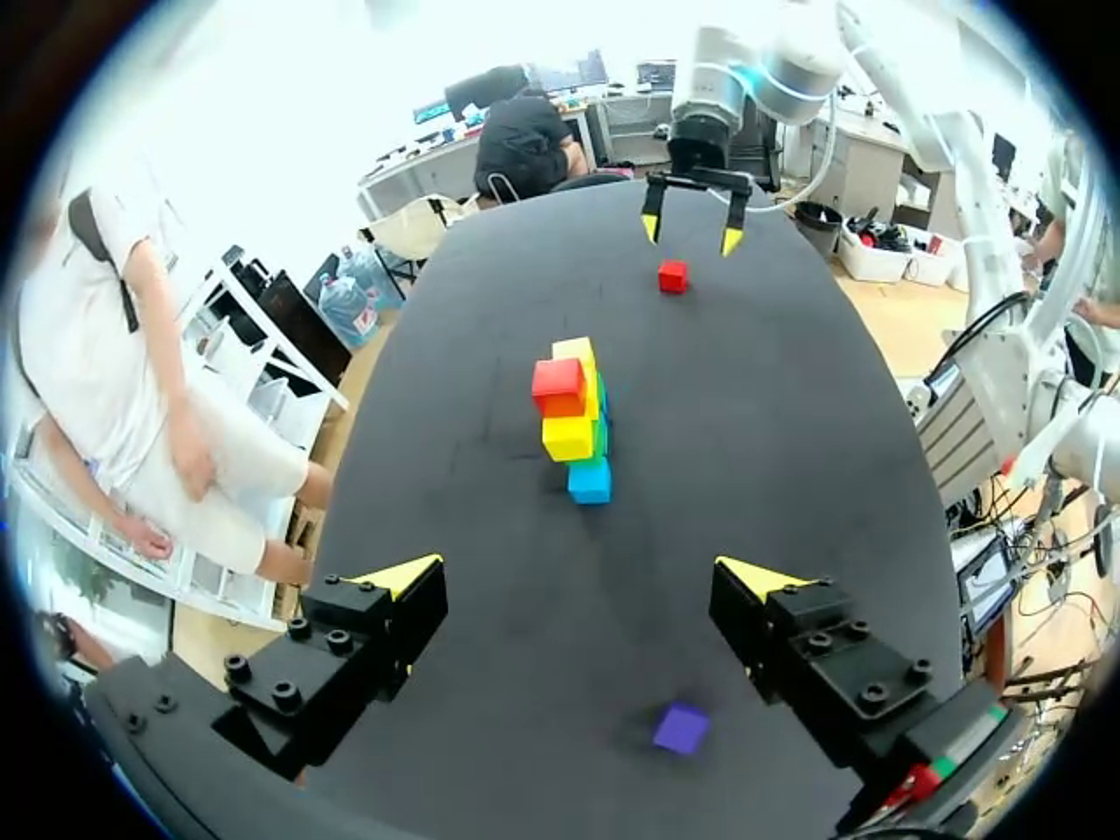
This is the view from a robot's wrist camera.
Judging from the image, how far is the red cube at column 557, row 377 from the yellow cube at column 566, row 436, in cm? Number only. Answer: 4.1
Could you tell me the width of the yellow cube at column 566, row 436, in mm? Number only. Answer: 35
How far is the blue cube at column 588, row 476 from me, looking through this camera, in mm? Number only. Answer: 294
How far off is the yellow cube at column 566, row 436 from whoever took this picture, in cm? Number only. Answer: 25.0
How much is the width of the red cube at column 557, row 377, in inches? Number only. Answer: 1.3
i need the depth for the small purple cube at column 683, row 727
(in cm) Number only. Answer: 17.8
